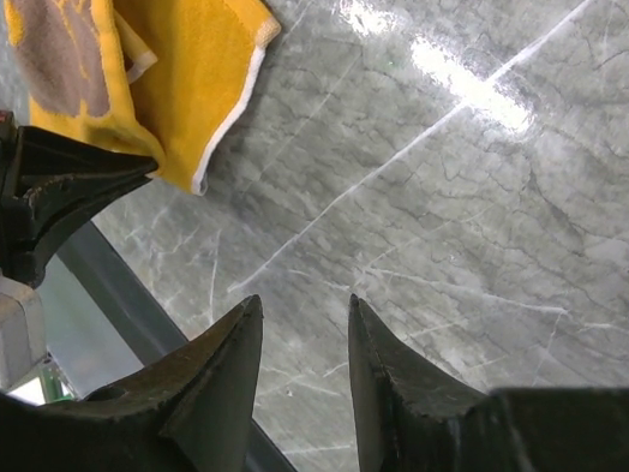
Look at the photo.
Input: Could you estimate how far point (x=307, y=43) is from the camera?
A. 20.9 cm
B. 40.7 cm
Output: A. 20.9 cm
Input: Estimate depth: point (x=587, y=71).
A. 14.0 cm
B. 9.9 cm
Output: A. 14.0 cm
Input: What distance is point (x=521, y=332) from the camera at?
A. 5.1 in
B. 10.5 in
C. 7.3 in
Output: C. 7.3 in
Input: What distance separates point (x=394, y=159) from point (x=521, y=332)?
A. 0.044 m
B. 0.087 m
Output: B. 0.087 m
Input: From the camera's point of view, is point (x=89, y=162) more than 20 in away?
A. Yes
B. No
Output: B. No
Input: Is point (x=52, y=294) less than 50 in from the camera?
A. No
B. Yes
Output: B. Yes
